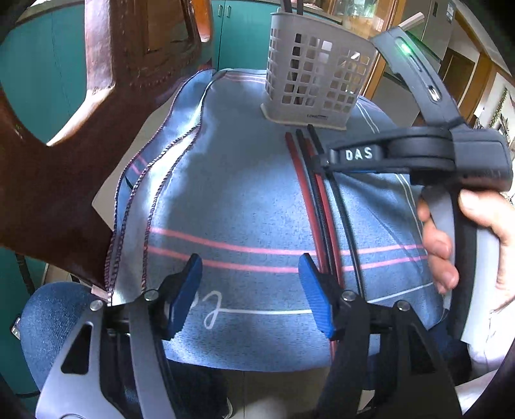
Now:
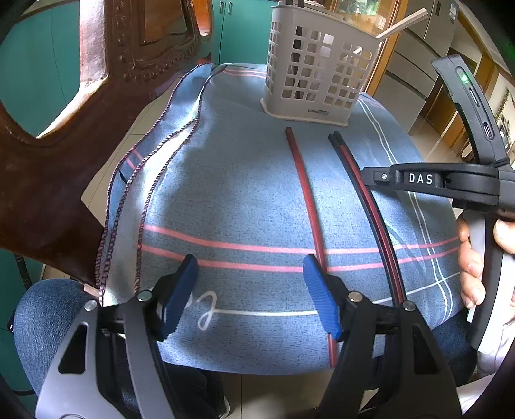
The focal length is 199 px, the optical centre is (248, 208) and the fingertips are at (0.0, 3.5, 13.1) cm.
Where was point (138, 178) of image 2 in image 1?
[144, 182]
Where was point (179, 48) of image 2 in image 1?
[180, 55]
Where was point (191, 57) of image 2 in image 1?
[193, 64]
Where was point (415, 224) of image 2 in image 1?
[411, 225]
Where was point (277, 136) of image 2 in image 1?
[277, 141]
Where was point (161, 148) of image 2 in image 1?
[165, 154]
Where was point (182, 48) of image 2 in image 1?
[183, 55]
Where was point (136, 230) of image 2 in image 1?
[143, 233]
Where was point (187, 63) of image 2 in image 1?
[188, 69]
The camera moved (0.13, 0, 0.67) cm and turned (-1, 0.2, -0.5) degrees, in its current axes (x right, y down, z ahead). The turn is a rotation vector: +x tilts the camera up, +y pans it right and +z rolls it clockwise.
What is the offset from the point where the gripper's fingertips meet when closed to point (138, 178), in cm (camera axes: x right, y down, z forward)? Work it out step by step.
In image 1: (144, 182)
Lens distortion: too large to triangulate
Estimated depth ≈ 14.2 cm
Right of the camera ≈ -8.9 cm
Down from the camera ≈ -2.5 cm
Offset = (right, down, depth) - fingertips = (-8.9, -2.5, 14.2) - (0.0, 3.5, 13.1) = (-8.9, -6.0, 1.1) cm
Between the fingers? no
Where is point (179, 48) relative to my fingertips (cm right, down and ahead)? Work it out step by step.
In image 1: (180, 55)
Lens distortion: too large to triangulate
Estimated depth ≈ 15.5 cm
Right of the camera ≈ -7.7 cm
Down from the camera ≈ -17.6 cm
Offset = (right, down, depth) - fingertips = (-7.7, -17.6, 15.5) - (0.0, 3.5, 13.1) = (-7.7, -21.1, 2.4) cm
Between the fingers? no
